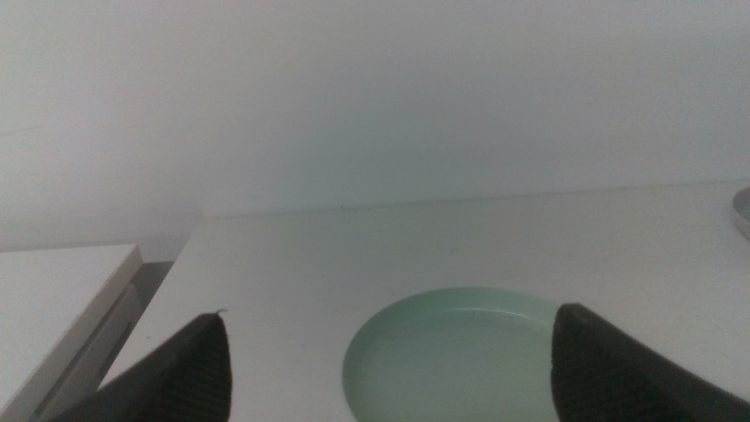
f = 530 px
From the current fingertip position, the mint bowl at (x=451, y=351) is reached by moving 55 mm right, 171 mm down and 239 mm forward.
